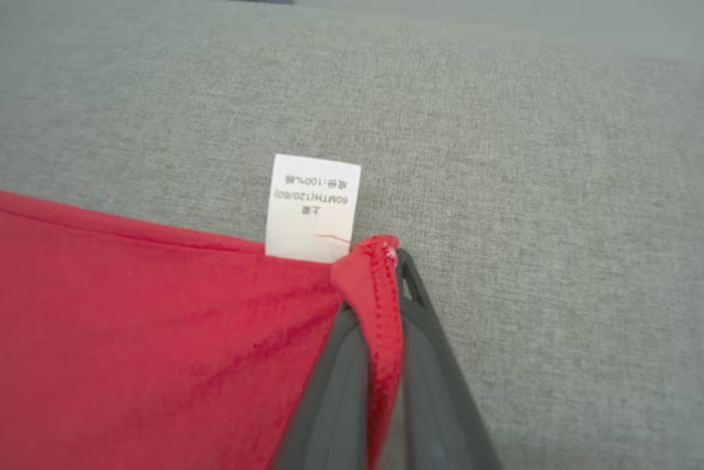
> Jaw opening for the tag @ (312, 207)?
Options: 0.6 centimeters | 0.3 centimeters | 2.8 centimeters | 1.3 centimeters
2.8 centimeters
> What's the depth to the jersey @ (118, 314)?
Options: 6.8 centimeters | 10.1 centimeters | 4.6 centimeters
10.1 centimeters
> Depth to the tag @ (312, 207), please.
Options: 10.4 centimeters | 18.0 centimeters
10.4 centimeters
